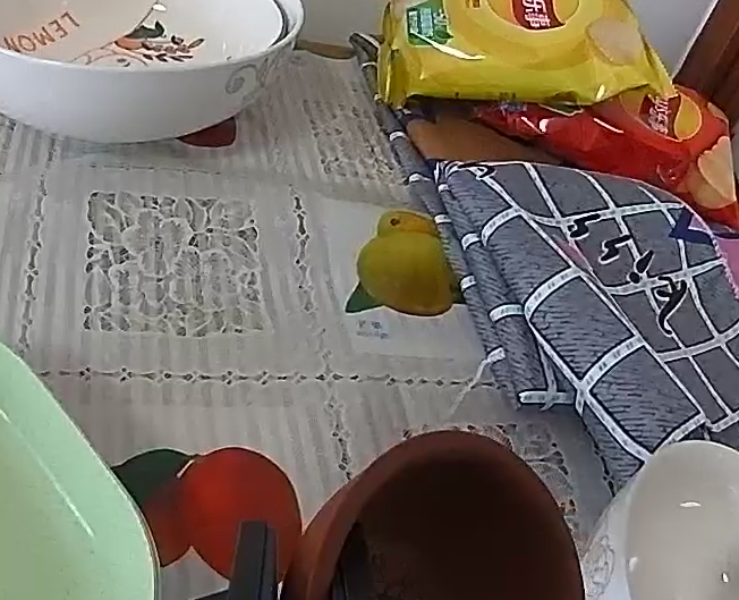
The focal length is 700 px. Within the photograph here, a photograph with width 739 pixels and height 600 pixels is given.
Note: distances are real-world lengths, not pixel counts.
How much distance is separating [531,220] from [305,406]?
137 mm

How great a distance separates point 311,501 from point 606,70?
1.018 feet

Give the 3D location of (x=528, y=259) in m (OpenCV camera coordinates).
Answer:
(0.071, -0.019, 0.306)

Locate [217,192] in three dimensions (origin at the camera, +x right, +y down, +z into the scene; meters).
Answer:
(-0.074, -0.054, 0.336)

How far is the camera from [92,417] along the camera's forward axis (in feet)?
0.78

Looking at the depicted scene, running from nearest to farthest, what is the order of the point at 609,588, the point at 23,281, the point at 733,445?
the point at 609,588 < the point at 23,281 < the point at 733,445

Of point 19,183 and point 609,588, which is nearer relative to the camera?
point 609,588

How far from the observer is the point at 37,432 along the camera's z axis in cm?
19.5

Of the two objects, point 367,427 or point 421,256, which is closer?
point 367,427

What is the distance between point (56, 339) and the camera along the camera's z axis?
0.25m

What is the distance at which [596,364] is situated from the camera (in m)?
0.27

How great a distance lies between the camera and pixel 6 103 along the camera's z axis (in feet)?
0.95

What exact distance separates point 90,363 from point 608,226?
10.52 inches

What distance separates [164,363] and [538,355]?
0.521 feet

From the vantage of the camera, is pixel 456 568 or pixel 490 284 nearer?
pixel 456 568

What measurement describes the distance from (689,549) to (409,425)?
0.426 ft

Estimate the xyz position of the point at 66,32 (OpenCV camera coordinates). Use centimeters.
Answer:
(-18.1, -16.9, 37.8)

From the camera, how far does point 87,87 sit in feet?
0.91

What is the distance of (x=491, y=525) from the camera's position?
0.439 ft

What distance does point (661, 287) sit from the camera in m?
0.36

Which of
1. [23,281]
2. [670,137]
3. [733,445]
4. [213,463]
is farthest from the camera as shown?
[670,137]

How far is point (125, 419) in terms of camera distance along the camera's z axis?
24.2cm
